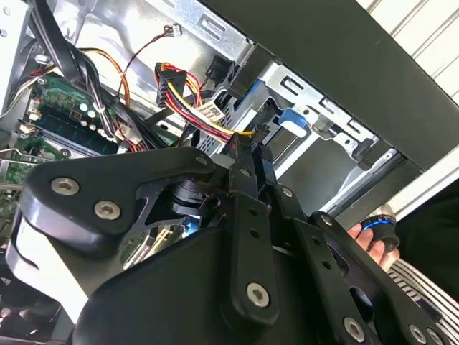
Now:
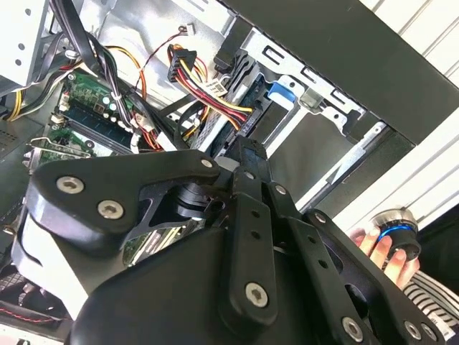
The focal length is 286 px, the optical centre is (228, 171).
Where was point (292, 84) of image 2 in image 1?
[306, 111]
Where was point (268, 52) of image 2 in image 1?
[287, 82]
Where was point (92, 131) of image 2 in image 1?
[68, 141]
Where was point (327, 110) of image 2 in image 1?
[339, 136]
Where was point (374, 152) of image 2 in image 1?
[384, 178]
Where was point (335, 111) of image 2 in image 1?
[347, 137]
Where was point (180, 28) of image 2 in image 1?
[165, 28]
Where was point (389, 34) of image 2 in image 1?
[412, 67]
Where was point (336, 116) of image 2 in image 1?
[347, 141]
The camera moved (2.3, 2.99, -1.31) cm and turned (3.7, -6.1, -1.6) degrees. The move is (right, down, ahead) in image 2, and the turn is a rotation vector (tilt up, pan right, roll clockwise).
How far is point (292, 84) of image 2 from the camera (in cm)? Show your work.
In image 1: (306, 111)
Lens distortion: small
Corrected for the turn = (306, 111) rotated by (-3.7, 6.1, 1.6) degrees = (340, 131)
Shift in x = 340 − 292 = 48 px
Pixels from centre = 340 − 228 = 112 px
Depth = (focal length × move right − pixels from centre × move ahead) / shift = (286 × 2.3 − 112 × (-1.31)) / 48 = (657.8 − (-146.72)) / 48 = 804.52 / 48 = 16.8 cm
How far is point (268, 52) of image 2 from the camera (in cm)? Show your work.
In image 1: (287, 82)
Lens distortion: small
Corrected for the turn = (287, 82) rotated by (-3.7, 6.1, 1.6) degrees = (320, 102)
Shift in x = 320 − 268 = 52 px
Pixels from centre = 320 − 228 = 92 px
Depth = (focal length × move right − pixels from centre × move ahead) / shift = (286 × 2.3 − 92 × (-1.31)) / 52 = (657.8 − (-120.52)) / 52 = 778.32 / 52 = 15.0 cm
